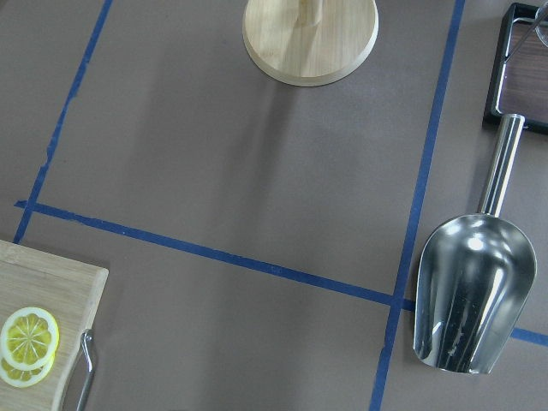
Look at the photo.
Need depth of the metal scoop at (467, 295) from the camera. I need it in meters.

I'd say 0.356 m.

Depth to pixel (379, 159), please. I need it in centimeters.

Pixel (379, 159) sits about 41.2 cm away.

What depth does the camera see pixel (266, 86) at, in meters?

0.438 m, roughly.

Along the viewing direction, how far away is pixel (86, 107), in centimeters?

It's 45.0 cm away.

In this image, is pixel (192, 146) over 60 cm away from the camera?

no

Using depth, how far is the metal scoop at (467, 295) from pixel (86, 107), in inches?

Close to 17.4 in.

